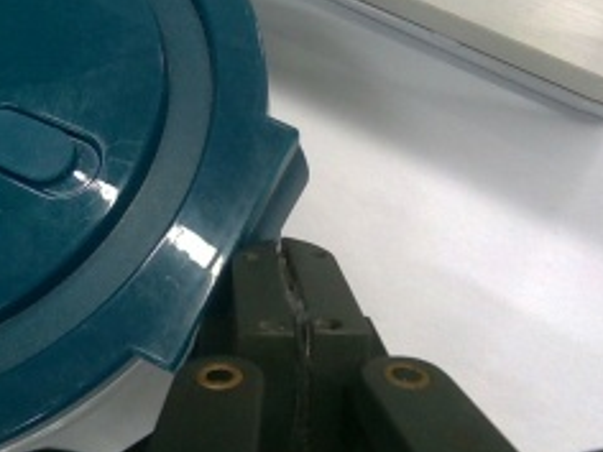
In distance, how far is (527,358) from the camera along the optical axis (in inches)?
6.31

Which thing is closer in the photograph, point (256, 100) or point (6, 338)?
point (6, 338)

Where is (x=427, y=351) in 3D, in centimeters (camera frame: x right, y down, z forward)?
(3.5, 3.5, 16.1)

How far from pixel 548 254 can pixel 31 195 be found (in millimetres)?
144

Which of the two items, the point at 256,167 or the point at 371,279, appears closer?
the point at 256,167

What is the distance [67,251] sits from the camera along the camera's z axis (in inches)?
3.51

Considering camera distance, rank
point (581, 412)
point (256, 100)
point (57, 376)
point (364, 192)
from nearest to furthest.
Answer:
point (57, 376), point (256, 100), point (581, 412), point (364, 192)

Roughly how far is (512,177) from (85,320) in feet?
0.469

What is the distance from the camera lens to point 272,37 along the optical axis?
0.679ft

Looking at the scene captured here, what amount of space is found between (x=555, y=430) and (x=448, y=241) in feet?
0.192

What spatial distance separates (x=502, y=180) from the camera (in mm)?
183

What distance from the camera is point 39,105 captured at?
4.05 inches

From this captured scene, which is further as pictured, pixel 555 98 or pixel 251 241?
pixel 555 98

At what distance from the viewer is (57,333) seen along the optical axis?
84mm

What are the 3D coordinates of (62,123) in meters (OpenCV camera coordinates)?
(-0.045, -0.019, 0.101)

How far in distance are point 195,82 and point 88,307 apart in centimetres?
5.0

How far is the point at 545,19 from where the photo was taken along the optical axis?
19.1 cm

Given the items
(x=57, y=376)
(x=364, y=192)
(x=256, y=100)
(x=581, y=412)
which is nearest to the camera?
(x=57, y=376)

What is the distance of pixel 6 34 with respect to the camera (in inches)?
4.44

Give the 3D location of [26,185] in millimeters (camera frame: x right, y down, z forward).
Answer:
(-48, -7, 93)

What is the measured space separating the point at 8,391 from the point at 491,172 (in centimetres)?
15.4

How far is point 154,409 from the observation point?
0.146 metres

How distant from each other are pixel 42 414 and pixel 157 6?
0.090 metres
